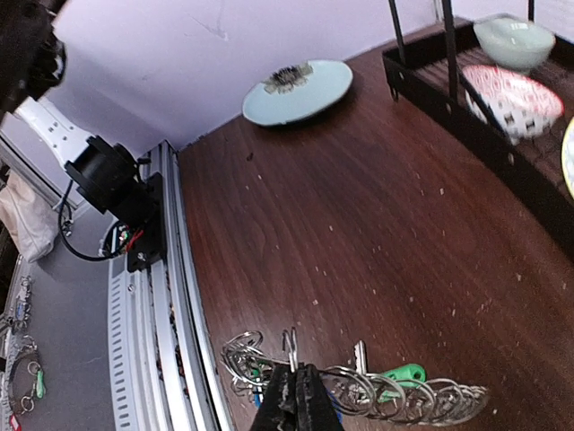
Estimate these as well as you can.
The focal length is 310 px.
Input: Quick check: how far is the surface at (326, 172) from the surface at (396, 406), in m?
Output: 0.268 meters
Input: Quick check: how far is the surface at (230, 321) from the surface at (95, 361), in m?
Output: 0.217 meters
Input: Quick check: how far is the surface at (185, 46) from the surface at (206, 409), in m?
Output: 0.571 meters
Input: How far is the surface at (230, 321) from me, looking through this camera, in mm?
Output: 292 millimeters
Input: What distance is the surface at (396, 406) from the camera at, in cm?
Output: 18.5 centimeters
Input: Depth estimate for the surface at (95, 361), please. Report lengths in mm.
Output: 313 millimeters
